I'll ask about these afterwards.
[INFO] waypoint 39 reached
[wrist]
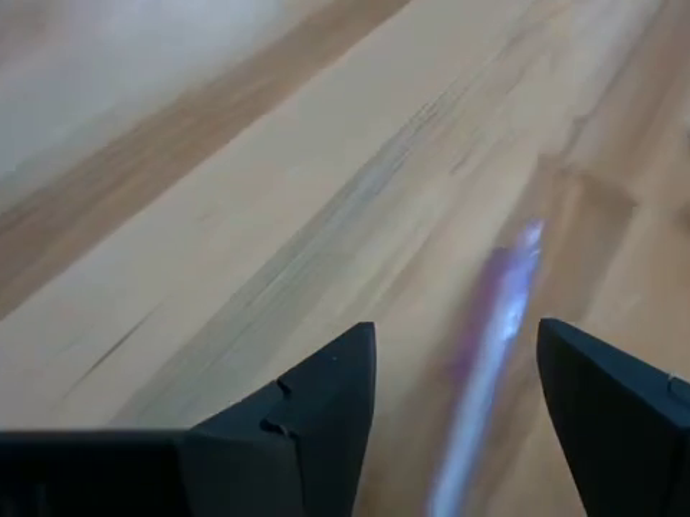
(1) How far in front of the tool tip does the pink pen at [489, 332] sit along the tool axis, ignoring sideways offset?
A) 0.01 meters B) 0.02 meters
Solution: B)
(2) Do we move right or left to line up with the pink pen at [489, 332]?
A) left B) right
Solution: B)
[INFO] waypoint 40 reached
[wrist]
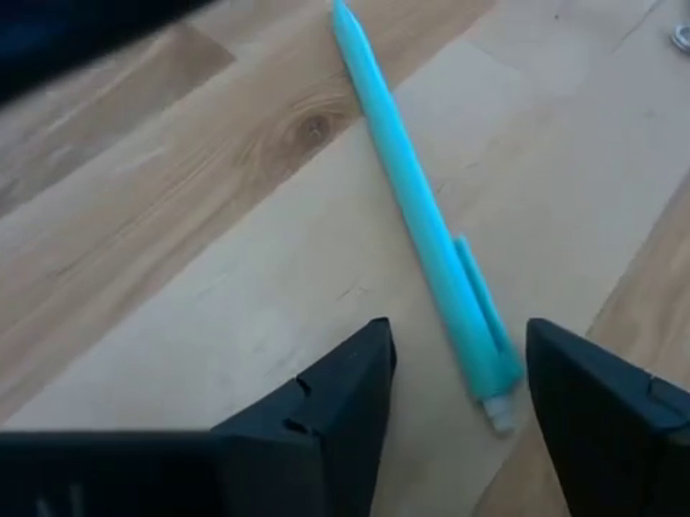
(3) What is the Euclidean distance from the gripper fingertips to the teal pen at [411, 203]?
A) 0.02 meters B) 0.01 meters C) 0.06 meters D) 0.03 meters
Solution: D)
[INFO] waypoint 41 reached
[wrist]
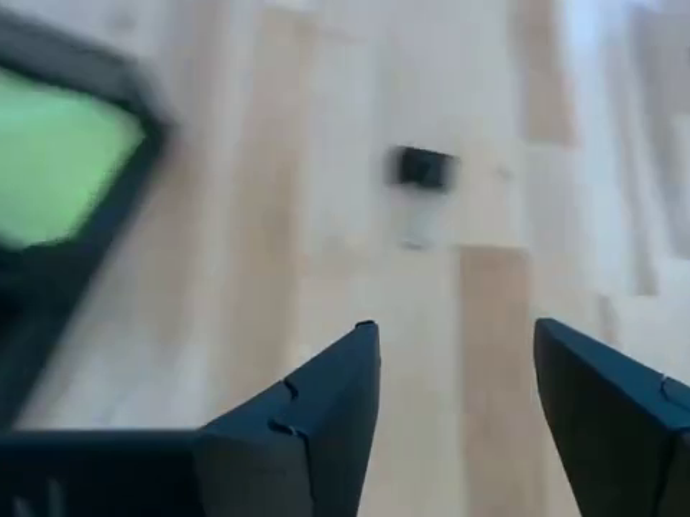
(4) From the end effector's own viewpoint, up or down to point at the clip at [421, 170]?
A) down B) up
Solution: B)
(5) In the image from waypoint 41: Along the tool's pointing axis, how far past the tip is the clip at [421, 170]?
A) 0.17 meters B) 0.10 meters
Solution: A)
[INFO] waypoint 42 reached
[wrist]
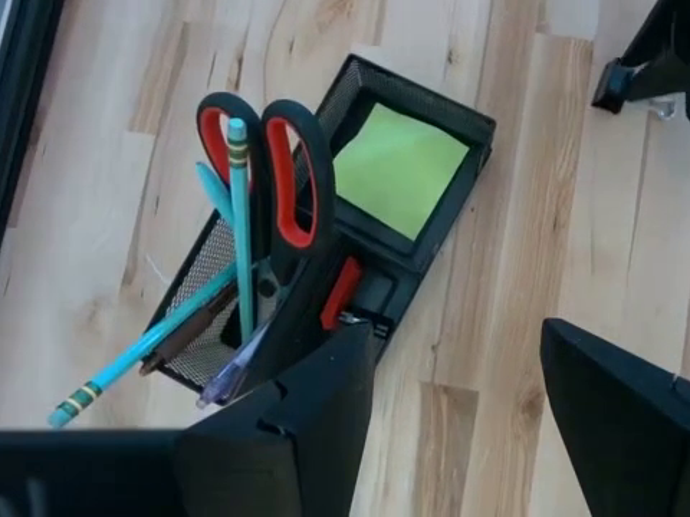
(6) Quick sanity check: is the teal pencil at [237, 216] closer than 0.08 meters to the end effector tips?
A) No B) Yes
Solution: A)
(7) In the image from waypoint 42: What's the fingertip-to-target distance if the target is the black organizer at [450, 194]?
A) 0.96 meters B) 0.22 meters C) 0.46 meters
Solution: B)
